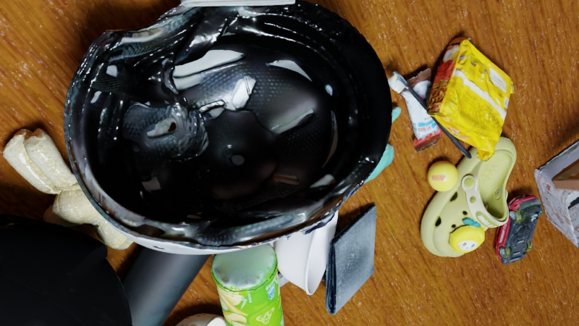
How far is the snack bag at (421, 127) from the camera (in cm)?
79.8
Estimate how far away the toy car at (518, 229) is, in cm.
98.0
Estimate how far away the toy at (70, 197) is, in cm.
64.1
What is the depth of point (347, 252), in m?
0.84
